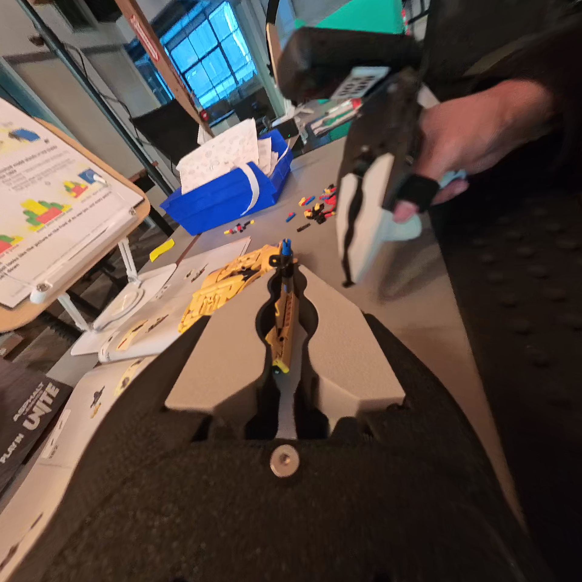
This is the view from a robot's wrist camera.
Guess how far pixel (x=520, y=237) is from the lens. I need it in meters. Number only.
0.19
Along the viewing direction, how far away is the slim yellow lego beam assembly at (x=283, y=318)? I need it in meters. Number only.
0.26
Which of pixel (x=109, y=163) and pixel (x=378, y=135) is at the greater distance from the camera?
pixel (x=109, y=163)
